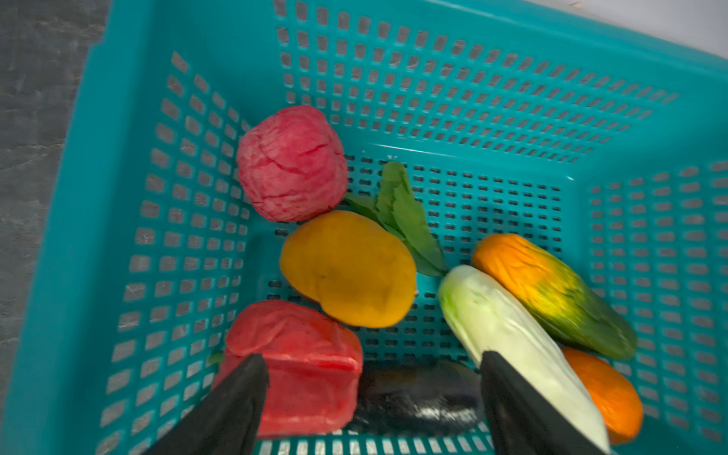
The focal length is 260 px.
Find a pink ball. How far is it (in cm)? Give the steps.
Position in the image: (292, 162)
Endpoints: (243, 189), (340, 143)
Size in pixels = √((340 - 243)² + (189 - 143)²) = 107 px
True size ≈ 6.3 cm
Distance from the camera = focal length · true size / size in pixels = 260 · 6.3 / 107 = 15.3 cm
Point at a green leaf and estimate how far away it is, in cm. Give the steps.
Position in the image: (408, 211)
Endpoints: (398, 186), (428, 261)
Size in pixels = √((428 - 398)² + (261 - 186)²) = 81 px
True size ≈ 6.1 cm
Distance from the camera = focal length · true size / size in pixels = 260 · 6.1 / 81 = 19.6 cm
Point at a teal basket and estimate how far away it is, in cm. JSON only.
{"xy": [552, 120], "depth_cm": 18.7}
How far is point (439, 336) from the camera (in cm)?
20.6
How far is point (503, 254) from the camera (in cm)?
18.3
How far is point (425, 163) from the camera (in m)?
0.222
